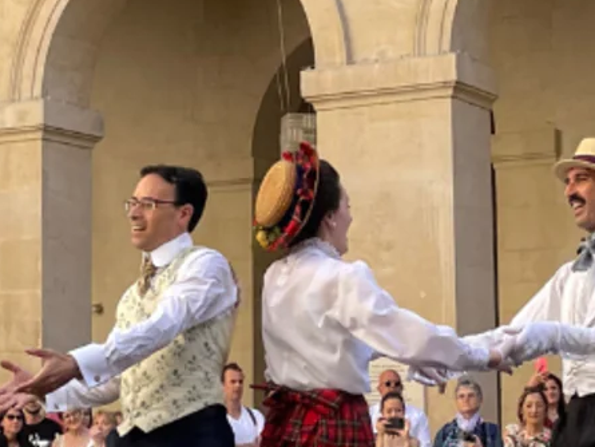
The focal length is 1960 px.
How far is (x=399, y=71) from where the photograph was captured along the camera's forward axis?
14.4 metres

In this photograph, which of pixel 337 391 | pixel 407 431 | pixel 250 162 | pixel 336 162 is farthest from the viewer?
pixel 250 162

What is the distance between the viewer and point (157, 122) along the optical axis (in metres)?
20.2

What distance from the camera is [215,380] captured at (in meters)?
6.31

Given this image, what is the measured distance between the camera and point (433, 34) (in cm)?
1436

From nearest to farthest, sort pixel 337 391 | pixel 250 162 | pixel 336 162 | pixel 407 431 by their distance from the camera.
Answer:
1. pixel 337 391
2. pixel 407 431
3. pixel 336 162
4. pixel 250 162

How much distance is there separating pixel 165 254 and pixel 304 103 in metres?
13.3

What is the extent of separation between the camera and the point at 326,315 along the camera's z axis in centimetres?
592

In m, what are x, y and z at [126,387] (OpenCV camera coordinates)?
(-0.55, 0.53, 6.34)

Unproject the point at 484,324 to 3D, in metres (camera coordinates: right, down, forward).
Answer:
(1.37, 0.74, 14.38)

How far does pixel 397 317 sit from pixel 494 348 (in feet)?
0.99

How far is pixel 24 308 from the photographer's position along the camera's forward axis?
15.8 meters

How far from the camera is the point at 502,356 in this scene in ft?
19.1

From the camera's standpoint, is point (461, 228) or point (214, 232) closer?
point (461, 228)

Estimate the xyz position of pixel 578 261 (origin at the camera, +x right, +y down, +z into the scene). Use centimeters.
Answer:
(93, 13, 651)

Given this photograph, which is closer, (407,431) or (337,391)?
(337,391)

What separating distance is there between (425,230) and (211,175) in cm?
599

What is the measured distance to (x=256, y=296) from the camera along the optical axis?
19629 mm

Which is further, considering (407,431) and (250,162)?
(250,162)

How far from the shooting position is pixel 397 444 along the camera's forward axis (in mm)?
11853

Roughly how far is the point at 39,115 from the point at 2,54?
0.69 metres

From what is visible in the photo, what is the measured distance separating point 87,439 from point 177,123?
7515 mm

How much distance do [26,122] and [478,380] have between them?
4405mm
